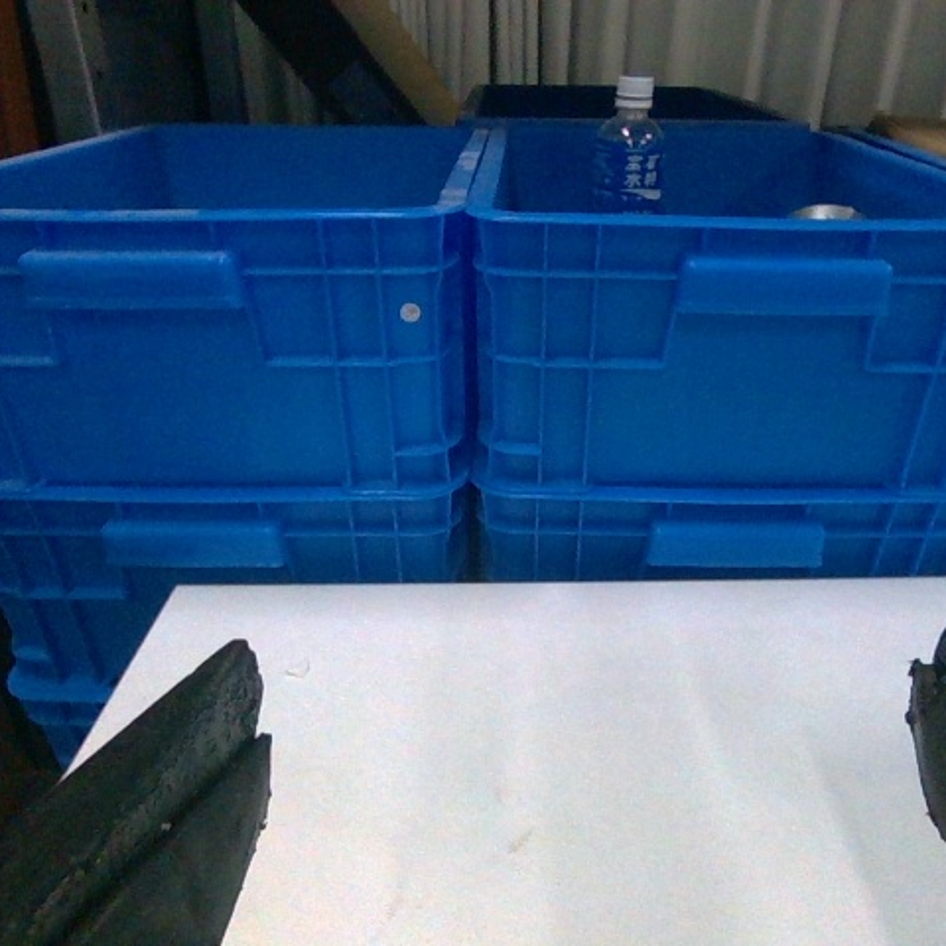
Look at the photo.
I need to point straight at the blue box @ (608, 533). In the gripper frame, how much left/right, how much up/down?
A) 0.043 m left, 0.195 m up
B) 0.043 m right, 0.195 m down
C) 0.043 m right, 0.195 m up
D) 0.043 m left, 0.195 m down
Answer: B
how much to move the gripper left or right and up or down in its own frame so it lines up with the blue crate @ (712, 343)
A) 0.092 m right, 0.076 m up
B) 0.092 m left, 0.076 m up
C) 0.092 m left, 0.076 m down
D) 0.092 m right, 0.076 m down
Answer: D
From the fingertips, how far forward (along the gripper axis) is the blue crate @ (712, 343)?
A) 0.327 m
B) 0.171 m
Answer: A
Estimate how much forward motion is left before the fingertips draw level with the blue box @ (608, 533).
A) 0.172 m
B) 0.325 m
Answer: B
